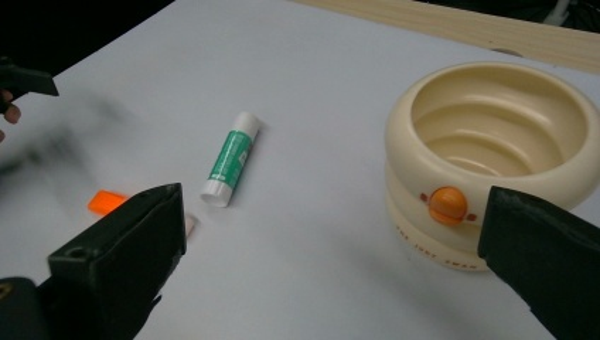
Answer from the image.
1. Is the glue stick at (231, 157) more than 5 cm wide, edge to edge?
no
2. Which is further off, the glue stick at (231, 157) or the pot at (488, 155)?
the glue stick
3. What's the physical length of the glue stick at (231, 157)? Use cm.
approximately 9.8 cm
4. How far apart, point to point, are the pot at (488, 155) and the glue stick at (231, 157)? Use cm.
approximately 20.2 cm
